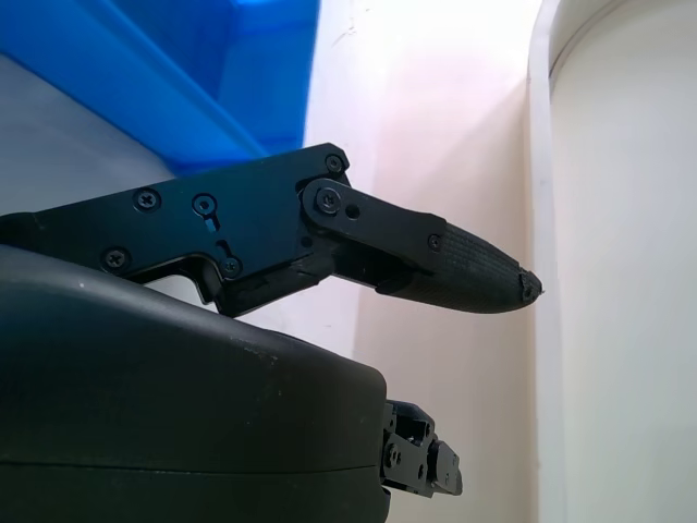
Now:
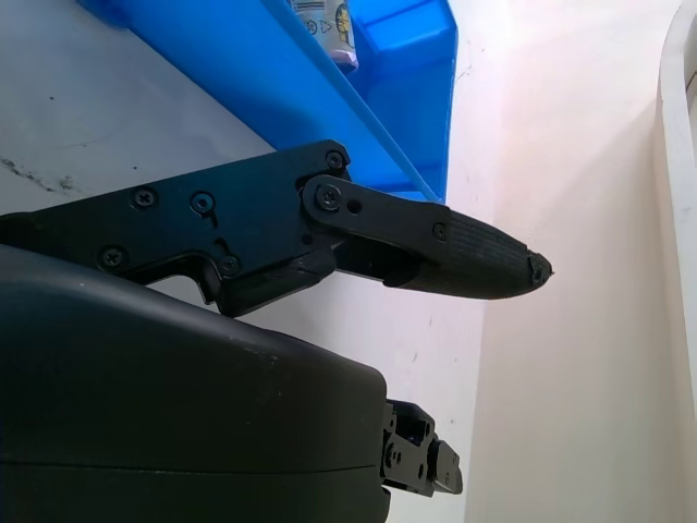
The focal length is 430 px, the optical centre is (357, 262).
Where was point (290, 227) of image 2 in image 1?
on the gripper
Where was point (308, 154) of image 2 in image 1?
on the gripper
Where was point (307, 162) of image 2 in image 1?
on the gripper
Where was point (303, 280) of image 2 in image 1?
on the gripper
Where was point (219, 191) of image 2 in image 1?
on the gripper
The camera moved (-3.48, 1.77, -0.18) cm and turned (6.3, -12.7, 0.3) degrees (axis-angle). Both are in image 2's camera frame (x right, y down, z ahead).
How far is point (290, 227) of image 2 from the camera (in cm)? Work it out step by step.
In image 1: it moves with the camera, so can't triangulate
Depth by eye ≈ 7.8 cm
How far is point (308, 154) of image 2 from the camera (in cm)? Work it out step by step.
In image 1: it moves with the camera, so can't triangulate
Depth by eye ≈ 8.4 cm
